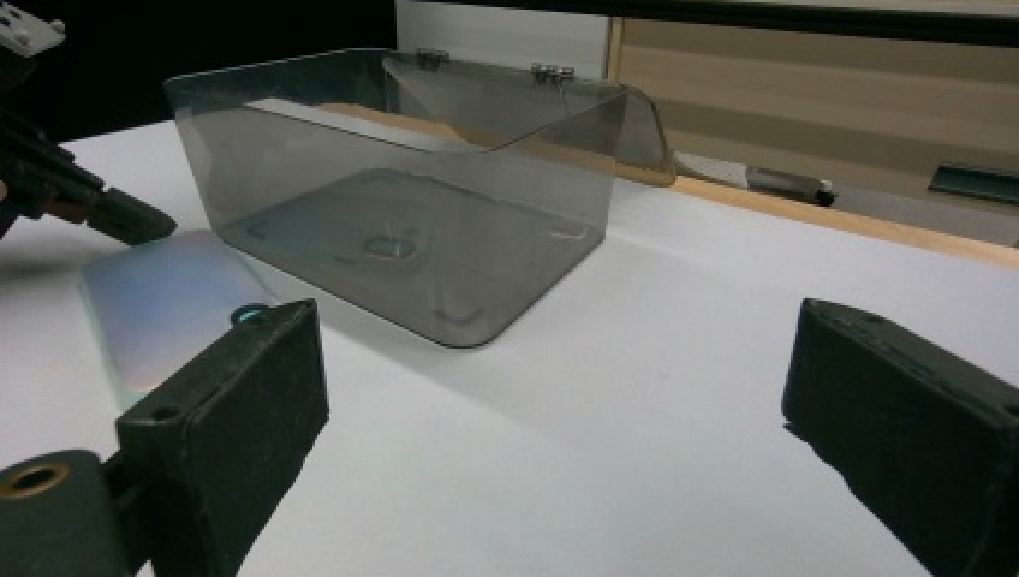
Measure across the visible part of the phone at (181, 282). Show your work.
Real size ≈ 9.0 cm
Edge pixels: (102, 340), (227, 250)
Size in the image = √((227 − 102)² + (340 − 250)²) = 154 px
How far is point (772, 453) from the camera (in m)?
0.204
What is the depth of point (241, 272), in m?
0.307
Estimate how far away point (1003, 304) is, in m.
0.295
